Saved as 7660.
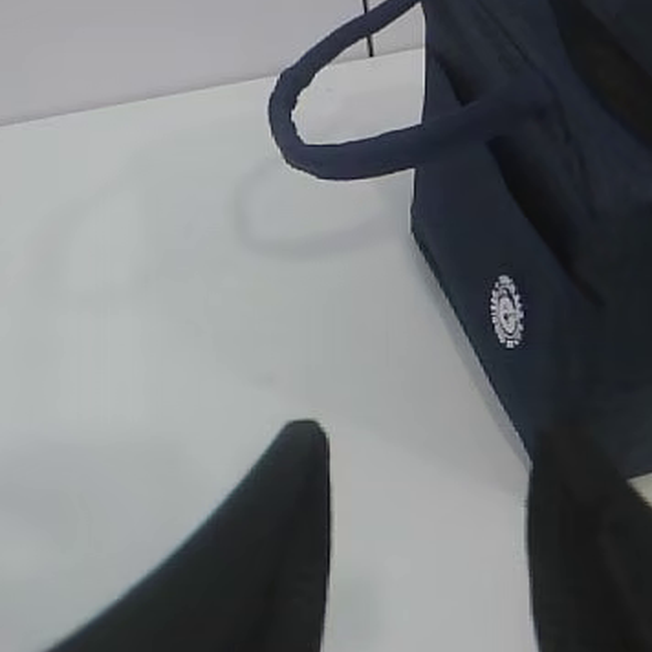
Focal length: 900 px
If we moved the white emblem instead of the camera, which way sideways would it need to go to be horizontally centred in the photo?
Left.
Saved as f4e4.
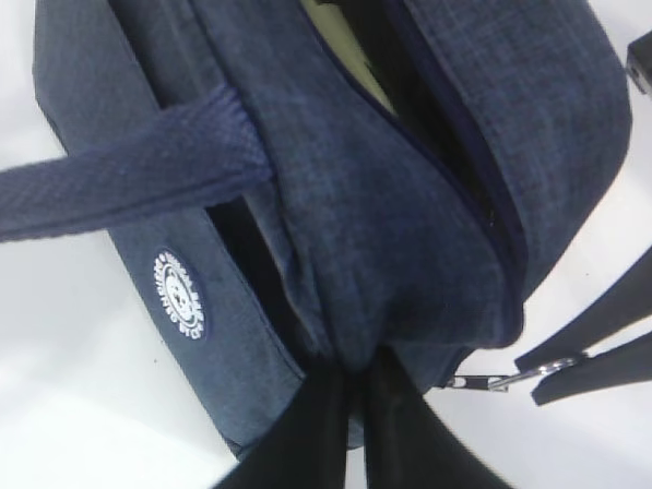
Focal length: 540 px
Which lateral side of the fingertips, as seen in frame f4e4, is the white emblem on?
Left.
